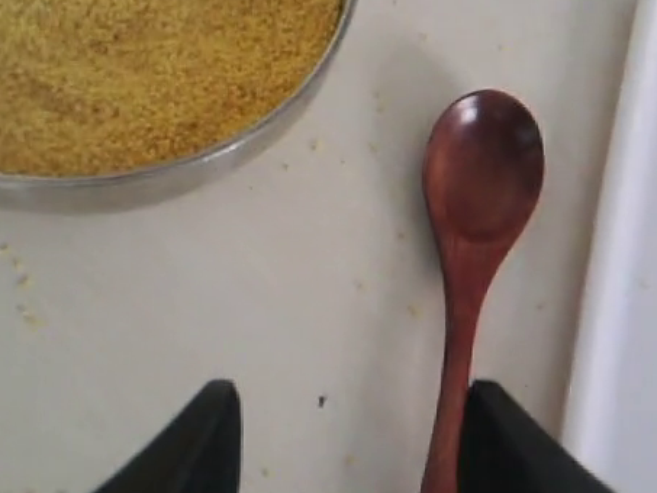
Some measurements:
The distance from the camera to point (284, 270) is 22.2 centimetres.
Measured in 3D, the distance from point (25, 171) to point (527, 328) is 15.4 centimetres.
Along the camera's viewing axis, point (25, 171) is 16.1 centimetres out.
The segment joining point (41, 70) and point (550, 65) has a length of 17.6 centimetres.
